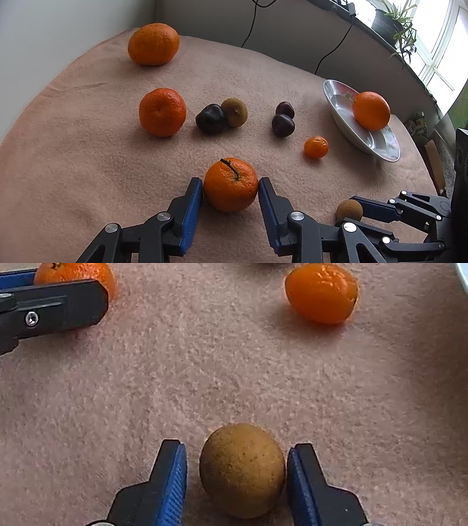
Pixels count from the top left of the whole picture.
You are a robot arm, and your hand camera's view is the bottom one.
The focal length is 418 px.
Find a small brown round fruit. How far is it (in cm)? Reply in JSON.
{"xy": [243, 470], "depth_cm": 10.6}
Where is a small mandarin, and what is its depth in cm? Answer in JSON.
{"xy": [321, 293], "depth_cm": 15.2}
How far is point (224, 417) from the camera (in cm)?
14.1
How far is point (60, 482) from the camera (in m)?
0.130
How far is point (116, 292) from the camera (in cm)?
18.8
